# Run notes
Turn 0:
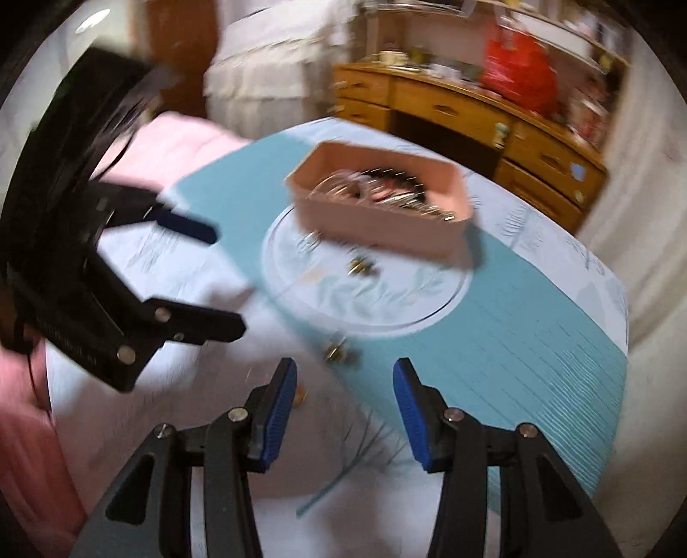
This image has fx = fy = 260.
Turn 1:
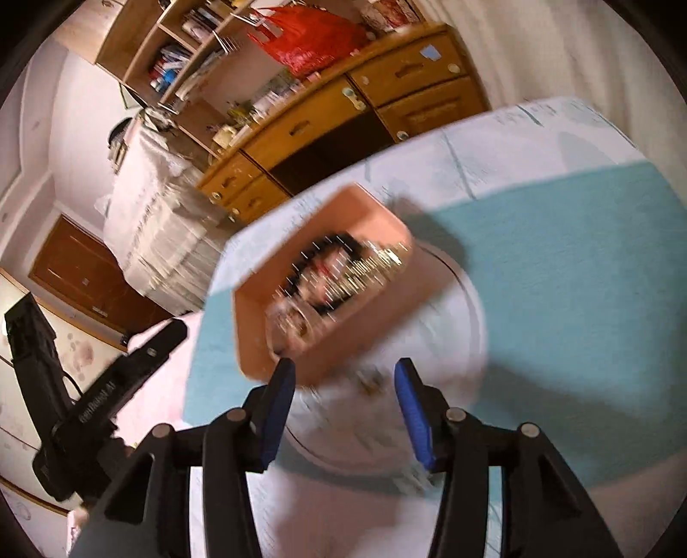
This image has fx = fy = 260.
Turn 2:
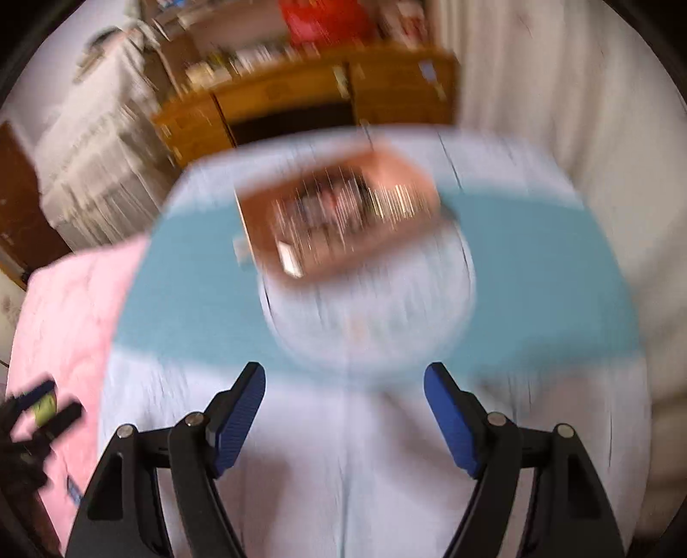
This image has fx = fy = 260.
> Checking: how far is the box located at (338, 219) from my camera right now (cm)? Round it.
about 27 cm
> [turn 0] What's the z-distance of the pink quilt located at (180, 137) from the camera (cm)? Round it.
about 81 cm
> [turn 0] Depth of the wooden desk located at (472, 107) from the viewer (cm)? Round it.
about 64 cm
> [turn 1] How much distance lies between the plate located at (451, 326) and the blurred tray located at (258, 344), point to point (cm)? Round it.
about 18 cm
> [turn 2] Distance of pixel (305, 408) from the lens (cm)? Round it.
about 19 cm
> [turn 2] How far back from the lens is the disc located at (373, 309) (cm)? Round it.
about 22 cm
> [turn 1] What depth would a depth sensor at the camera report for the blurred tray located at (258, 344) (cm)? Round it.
about 25 cm
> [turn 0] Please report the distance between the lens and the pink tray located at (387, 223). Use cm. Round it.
about 22 cm
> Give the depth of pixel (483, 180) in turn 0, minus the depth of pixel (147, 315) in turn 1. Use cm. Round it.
-231 cm
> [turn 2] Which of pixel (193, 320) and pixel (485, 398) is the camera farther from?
pixel (193, 320)
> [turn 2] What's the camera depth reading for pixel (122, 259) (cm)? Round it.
about 52 cm
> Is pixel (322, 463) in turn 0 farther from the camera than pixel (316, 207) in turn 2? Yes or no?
no
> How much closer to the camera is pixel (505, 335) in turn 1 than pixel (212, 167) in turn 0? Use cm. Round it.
21 cm
